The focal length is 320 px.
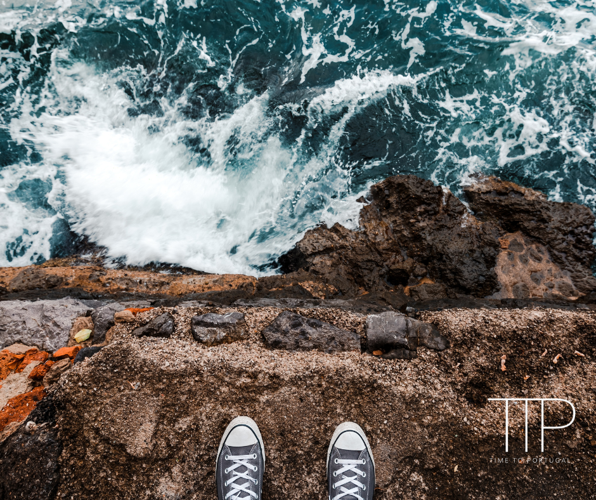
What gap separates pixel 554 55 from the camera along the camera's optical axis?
4.71 meters

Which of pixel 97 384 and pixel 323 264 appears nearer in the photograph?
pixel 97 384

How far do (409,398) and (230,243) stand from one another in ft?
9.31

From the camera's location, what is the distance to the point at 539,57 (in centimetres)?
473

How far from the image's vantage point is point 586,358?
7.08 feet

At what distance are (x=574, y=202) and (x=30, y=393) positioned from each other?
5738 mm

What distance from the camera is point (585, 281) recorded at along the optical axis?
3.38 metres

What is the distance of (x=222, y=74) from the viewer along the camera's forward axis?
4.82 meters

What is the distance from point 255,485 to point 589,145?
5.55 meters

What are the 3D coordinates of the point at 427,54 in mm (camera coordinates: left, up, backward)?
(-2024, 3053, -4957)

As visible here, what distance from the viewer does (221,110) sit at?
4.65 meters

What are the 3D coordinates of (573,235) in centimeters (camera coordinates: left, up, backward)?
(-312, 16, -360)

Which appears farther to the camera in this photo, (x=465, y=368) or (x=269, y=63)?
(x=269, y=63)

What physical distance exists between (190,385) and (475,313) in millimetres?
2082

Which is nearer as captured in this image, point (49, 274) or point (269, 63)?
point (49, 274)

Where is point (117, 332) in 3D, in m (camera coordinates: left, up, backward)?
(1.32, -0.61, -2.33)

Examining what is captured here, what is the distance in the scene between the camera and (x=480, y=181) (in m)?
4.07

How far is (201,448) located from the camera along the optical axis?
200 centimetres

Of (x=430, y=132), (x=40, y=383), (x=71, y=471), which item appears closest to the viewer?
(x=71, y=471)

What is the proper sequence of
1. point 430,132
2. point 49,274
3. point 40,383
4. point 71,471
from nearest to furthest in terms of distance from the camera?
point 71,471 < point 40,383 < point 49,274 < point 430,132

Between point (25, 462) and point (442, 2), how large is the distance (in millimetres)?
7451

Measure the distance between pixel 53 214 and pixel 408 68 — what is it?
5.42m

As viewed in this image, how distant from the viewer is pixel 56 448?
1.93 metres
